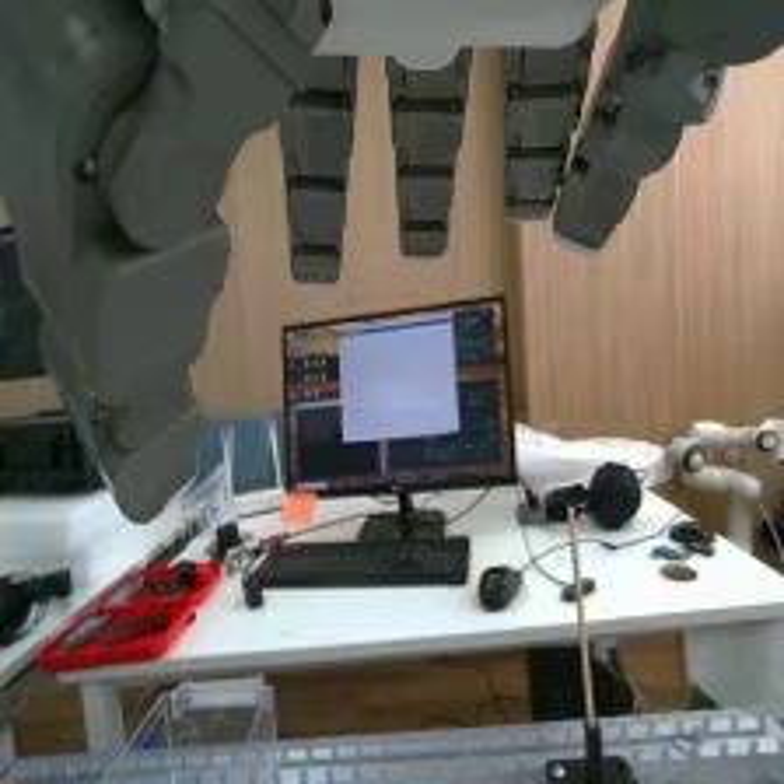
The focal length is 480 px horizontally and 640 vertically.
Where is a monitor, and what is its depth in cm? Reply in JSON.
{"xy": [411, 400], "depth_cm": 109.7}
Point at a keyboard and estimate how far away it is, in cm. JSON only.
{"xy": [446, 561], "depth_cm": 91.7}
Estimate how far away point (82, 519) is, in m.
1.024
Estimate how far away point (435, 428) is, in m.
1.083
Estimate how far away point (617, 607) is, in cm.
74.4
